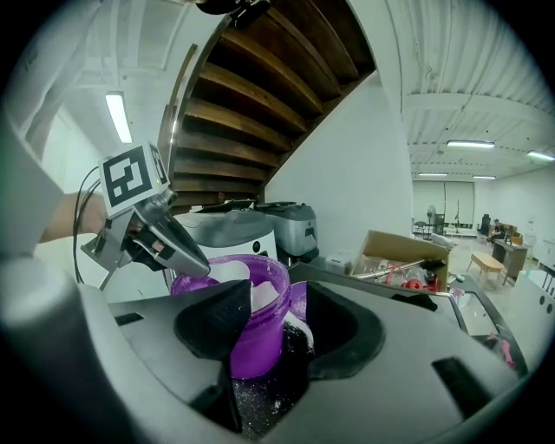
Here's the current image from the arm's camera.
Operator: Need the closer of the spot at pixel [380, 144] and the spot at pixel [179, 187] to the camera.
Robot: the spot at pixel [380, 144]
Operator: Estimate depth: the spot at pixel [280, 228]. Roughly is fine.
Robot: 108 cm
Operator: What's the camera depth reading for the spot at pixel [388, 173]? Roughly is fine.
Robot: 91 cm
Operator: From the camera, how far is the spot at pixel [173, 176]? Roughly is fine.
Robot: 102 cm
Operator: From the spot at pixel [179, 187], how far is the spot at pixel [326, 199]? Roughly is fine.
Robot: 158 cm
